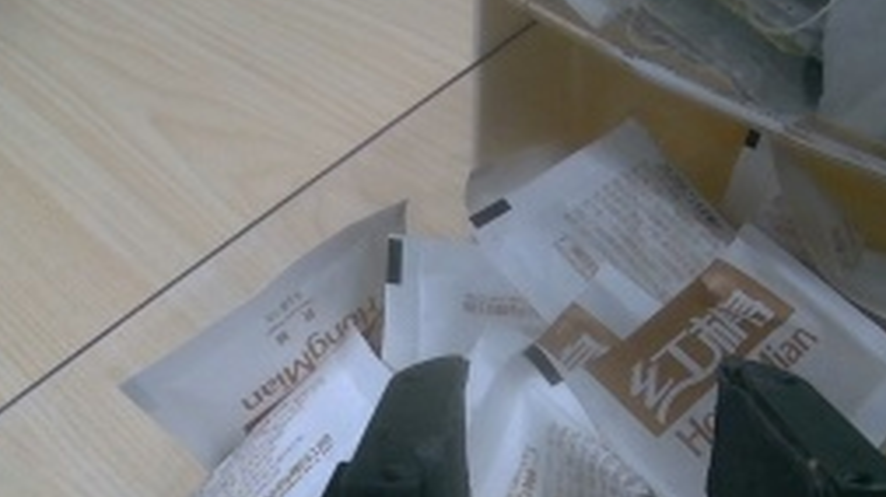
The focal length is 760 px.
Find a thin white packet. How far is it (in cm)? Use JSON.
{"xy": [611, 211], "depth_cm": 16.9}
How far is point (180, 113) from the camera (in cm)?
30.0
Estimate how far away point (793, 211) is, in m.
0.16
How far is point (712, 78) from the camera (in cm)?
12.0
